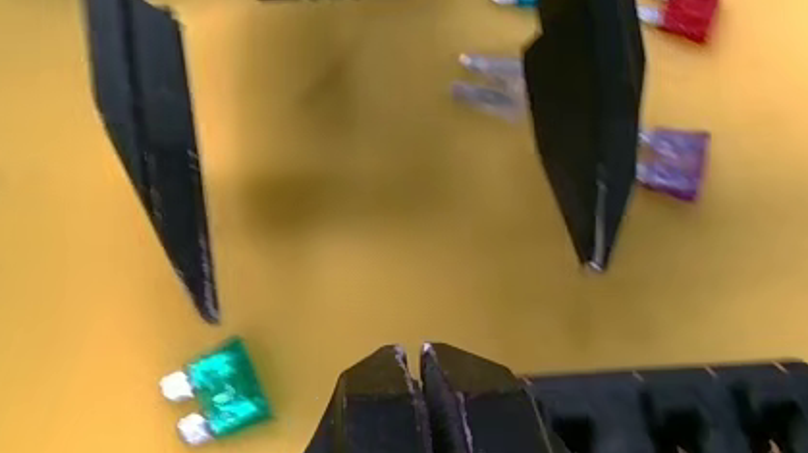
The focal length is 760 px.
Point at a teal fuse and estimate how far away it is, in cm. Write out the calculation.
Position in the image: (222, 380)
Edge pixels: (199, 359), (231, 433)
Size in pixels = sqrt((231 - 199)^2 + (433 - 359)^2) = 81 px
Physical size ≈ 1.6 cm
Distance from the camera = focal length * physical size / size in pixels = 760 * 1.6 / 81 = 15.0 cm
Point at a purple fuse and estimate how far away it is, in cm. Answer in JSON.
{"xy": [672, 155], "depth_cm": 17.2}
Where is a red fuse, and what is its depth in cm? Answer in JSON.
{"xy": [689, 10], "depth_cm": 19.0}
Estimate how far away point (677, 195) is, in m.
0.17
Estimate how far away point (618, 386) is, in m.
0.12
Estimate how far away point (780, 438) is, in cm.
11.9
